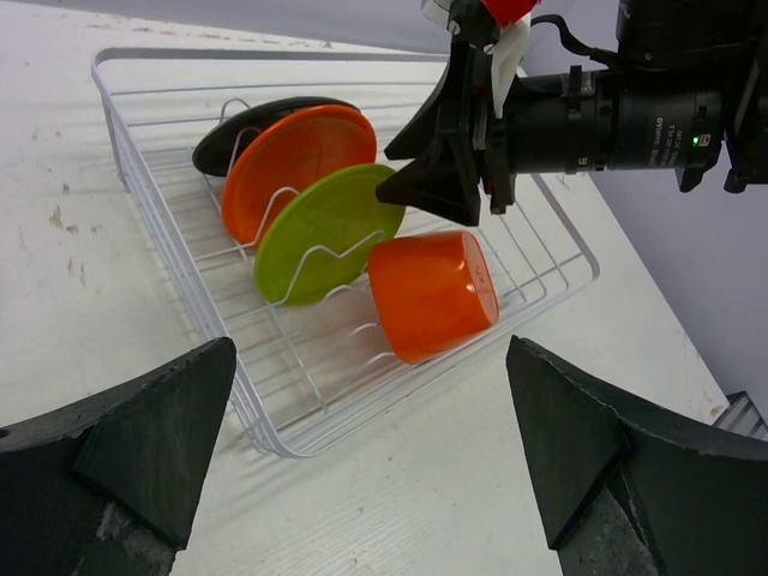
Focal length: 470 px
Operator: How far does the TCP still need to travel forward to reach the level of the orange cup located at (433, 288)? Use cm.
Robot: 15.9 centimeters.
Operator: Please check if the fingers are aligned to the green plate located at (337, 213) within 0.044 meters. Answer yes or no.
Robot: No.
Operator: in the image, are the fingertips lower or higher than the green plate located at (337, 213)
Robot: Lower.
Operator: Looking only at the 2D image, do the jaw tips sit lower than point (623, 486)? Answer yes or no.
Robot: No.
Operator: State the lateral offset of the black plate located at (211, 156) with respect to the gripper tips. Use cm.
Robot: 13.3 centimeters to the left.
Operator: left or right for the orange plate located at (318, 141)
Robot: Left.
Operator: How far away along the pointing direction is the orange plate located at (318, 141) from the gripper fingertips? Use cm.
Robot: 25.9 centimeters.
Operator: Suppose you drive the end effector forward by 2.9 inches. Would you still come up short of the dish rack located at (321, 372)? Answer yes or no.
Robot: Yes.
